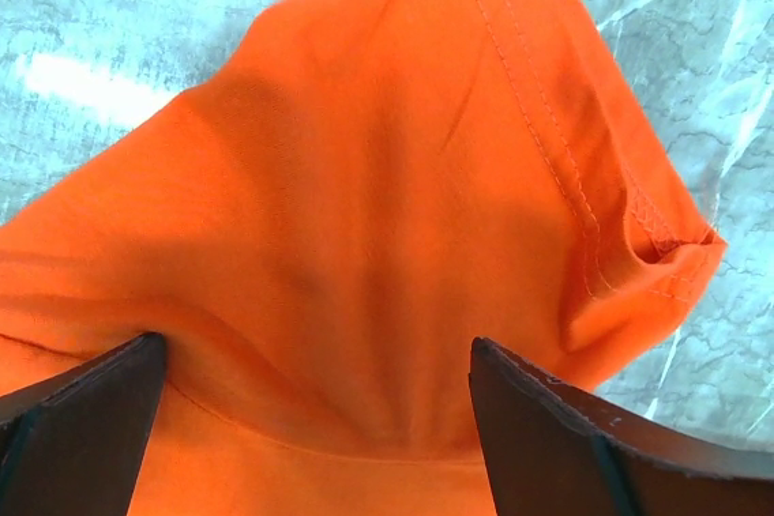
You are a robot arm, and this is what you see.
Prompt: Give the lateral move that would center the gripper on the cloth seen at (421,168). (Unit: metres) Digits only. Count left as positive.
Response: -0.029

Prompt: How far must the end effector move forward until its tips are level with the cloth in metres? Digits only.
Response: 0.036

